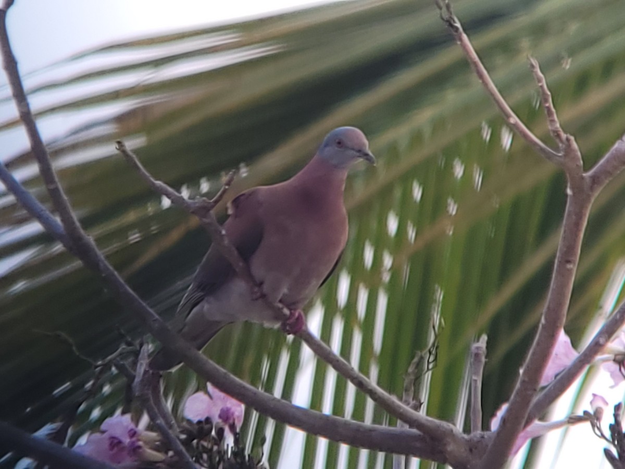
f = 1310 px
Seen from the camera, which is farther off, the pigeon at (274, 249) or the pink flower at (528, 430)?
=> pigeon
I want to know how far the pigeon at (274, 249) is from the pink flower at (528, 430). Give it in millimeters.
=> 359
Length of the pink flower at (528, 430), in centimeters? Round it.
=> 6
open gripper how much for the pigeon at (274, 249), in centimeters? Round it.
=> 11
